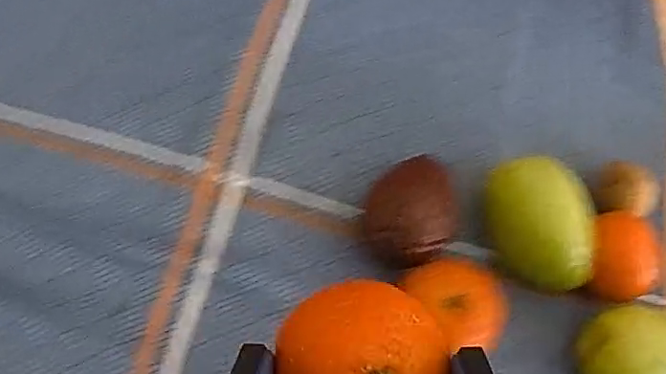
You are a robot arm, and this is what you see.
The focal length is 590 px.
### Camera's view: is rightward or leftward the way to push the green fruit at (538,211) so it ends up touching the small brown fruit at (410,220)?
leftward

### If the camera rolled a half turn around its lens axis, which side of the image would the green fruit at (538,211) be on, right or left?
left

